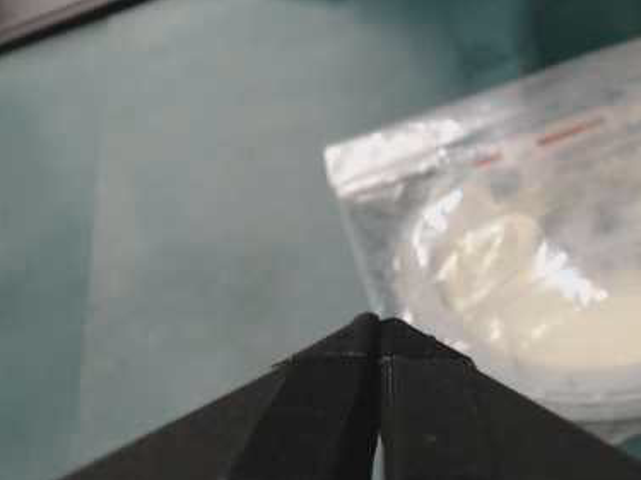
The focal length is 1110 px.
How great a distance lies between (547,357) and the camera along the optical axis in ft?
1.352

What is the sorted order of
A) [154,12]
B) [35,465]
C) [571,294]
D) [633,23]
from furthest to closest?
[154,12]
[633,23]
[35,465]
[571,294]

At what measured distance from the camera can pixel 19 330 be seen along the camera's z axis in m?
0.551

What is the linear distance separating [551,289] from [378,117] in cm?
16.4

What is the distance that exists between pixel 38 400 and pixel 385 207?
0.591 ft

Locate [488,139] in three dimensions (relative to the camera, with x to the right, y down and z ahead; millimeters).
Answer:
(78, -47, 517)

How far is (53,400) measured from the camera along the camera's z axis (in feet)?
1.661

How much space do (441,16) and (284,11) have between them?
0.353ft

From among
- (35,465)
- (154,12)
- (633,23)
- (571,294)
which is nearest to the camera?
(571,294)

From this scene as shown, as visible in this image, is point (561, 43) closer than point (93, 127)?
Yes

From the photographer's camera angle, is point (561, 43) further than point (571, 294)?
Yes

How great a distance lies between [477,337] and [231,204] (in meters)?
0.172

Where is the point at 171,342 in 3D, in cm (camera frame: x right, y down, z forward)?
(-6.7, 4.6, 50.4)

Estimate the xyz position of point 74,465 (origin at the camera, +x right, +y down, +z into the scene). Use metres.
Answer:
(-0.104, 0.096, 0.474)

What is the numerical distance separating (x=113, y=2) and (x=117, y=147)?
0.151 m

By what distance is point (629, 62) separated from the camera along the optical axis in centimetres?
51.6

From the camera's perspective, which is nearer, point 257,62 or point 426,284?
point 426,284

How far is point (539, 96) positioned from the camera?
525 mm

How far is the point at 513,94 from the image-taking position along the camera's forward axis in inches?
21.01

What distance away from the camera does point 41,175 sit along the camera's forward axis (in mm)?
642

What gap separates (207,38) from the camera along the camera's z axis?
0.678 m

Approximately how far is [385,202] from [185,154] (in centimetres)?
13.8

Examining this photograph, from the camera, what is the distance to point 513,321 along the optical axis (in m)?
0.432
